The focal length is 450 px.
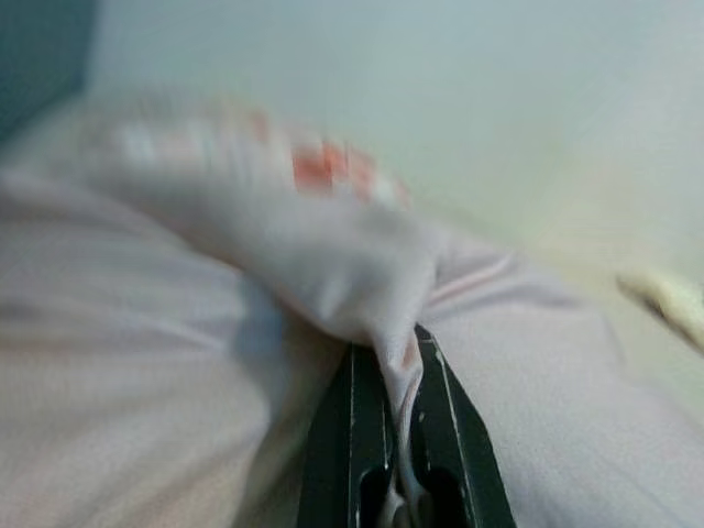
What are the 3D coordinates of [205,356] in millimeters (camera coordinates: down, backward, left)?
(21, -98, 33)

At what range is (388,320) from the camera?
0.088 meters

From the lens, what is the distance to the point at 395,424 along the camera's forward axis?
2.95 inches

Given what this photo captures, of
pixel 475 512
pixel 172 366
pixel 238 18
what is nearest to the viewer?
pixel 475 512

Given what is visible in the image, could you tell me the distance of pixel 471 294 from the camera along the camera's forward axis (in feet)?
0.485

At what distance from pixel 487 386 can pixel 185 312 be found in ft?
0.244

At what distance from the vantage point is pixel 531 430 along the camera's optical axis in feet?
0.332

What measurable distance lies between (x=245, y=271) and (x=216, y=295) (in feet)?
0.033

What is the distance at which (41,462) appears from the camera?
7.1 cm

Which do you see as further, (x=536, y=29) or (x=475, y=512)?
(x=536, y=29)

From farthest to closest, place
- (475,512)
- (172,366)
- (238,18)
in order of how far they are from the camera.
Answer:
(238,18), (172,366), (475,512)

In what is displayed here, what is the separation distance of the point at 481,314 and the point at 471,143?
2.813ft

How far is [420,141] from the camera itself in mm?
913

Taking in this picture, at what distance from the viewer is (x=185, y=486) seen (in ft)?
0.247

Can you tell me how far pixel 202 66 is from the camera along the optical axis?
84.2cm

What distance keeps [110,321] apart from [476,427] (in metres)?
0.077

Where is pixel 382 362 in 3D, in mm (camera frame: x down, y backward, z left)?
(19, -83, -5)

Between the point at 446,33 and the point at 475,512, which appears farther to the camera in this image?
the point at 446,33

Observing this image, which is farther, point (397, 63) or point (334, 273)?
point (397, 63)

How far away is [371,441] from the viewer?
7.2 cm

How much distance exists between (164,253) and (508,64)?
920mm

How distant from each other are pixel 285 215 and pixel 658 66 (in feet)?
3.680

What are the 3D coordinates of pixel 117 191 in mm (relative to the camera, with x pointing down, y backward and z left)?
(-20, -130, 69)
